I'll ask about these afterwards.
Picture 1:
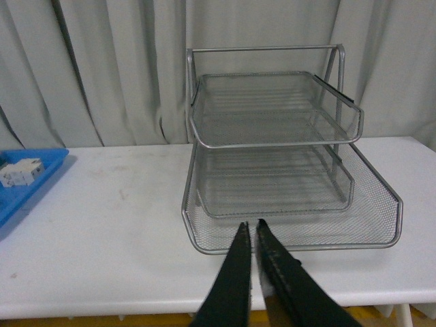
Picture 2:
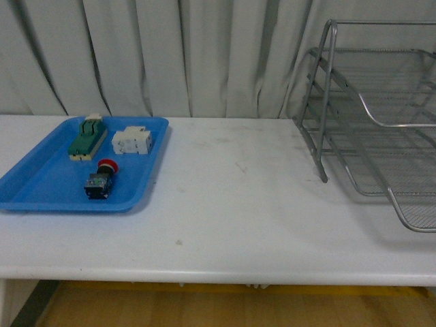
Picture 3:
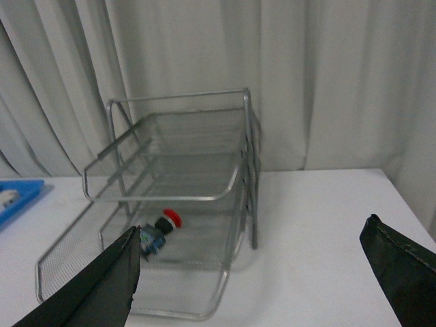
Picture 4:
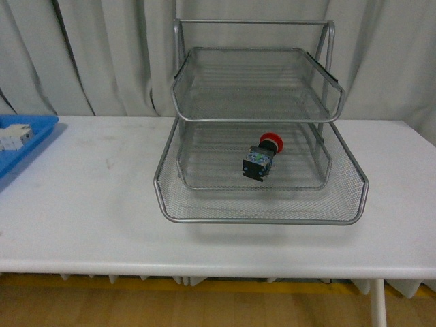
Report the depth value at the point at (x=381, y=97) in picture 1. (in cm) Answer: 65.9
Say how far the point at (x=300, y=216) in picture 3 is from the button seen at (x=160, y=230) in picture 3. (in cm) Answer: 30.4
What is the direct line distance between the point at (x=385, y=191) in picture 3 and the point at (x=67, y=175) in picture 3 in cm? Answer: 85.5
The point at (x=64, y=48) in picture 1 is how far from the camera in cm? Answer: 59.1
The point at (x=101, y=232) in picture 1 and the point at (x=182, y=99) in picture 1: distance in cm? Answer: 35.8
